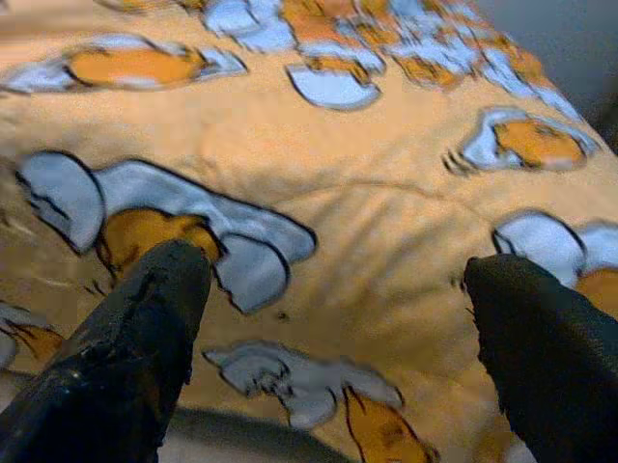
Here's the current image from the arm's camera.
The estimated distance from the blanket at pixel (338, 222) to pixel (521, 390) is 322 millimetres.
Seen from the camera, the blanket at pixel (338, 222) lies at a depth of 398 millimetres.
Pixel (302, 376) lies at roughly 519 millimetres from the camera.
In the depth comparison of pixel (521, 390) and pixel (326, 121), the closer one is pixel (521, 390).
